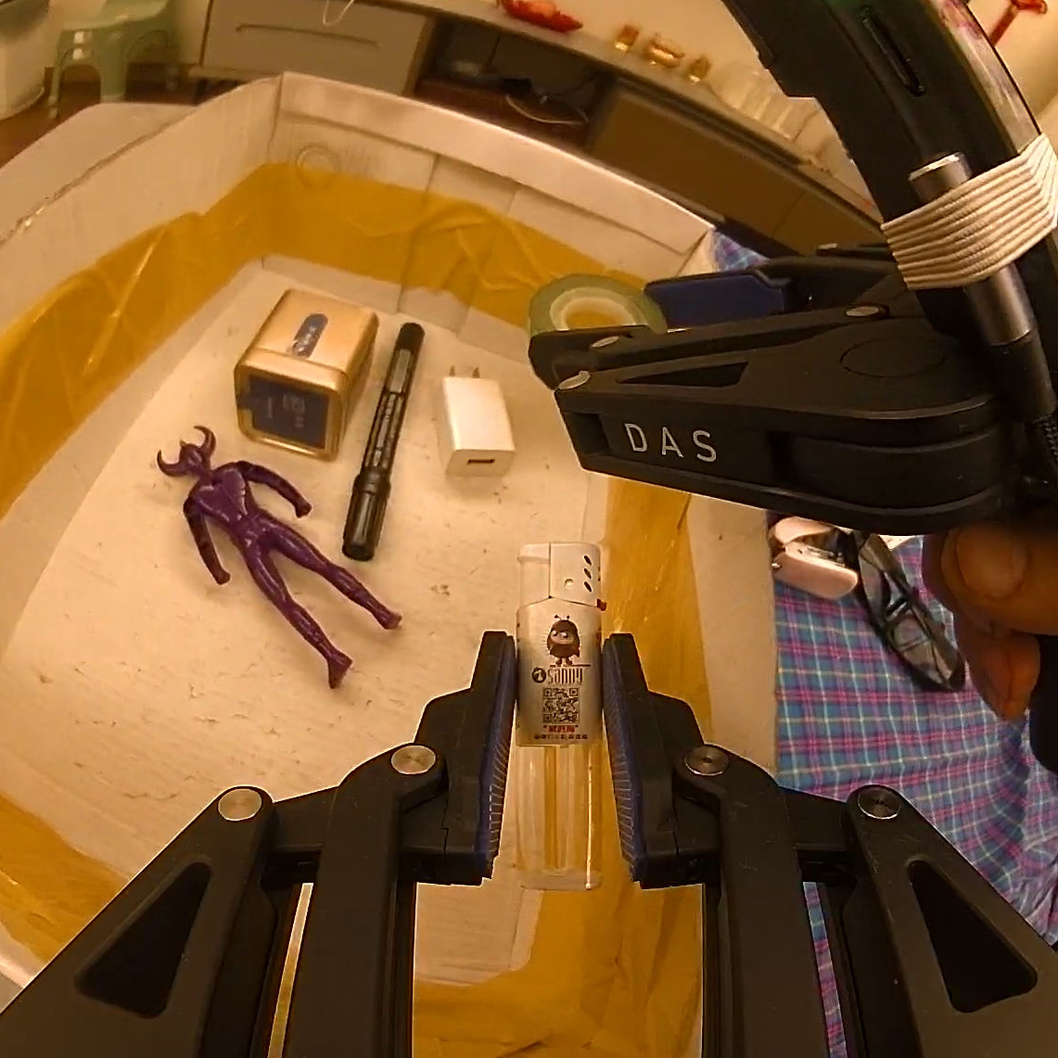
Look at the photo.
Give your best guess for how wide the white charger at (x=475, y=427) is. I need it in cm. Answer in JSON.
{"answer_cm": 3.2}
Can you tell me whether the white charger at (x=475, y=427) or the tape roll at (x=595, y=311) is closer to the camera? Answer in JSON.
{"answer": "tape roll"}
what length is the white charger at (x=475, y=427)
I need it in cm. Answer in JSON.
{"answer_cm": 4.8}
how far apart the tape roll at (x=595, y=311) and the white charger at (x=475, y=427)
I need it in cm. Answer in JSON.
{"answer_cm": 8.2}
